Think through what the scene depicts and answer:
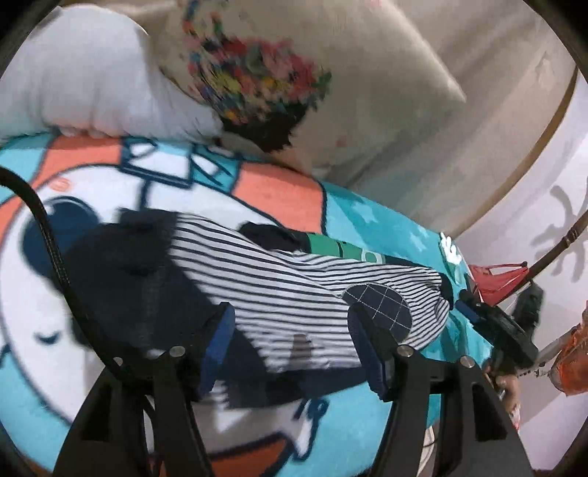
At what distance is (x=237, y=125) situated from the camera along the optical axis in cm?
24.7

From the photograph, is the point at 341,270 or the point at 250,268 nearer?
the point at 250,268

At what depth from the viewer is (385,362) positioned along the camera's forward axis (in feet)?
0.234

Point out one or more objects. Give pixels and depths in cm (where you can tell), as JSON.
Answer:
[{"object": "beige floral cushion", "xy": [294, 84], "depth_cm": 18.9}, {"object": "pants", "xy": [279, 294], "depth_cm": 17.3}, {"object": "white pillow", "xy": [85, 81]}, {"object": "turquoise cartoon blanket", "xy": [368, 415], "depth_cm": 16.1}]

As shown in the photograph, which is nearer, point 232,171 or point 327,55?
point 327,55

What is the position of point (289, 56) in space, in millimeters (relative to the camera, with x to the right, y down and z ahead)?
(-3, -182, 160)

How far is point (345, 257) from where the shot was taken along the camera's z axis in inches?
10.49

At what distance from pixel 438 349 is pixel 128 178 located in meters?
0.466

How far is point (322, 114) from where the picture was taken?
22.6 cm

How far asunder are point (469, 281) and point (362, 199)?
0.433 meters

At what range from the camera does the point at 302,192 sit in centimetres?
31.5

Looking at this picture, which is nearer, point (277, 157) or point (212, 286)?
point (212, 286)

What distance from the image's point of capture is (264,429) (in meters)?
0.122

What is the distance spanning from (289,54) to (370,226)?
0.942 feet

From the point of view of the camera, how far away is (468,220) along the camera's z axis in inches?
21.49

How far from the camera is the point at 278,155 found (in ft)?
0.966

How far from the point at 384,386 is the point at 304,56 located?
25.1 cm

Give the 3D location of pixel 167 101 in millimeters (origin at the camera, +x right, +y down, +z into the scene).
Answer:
(-152, -176, 201)
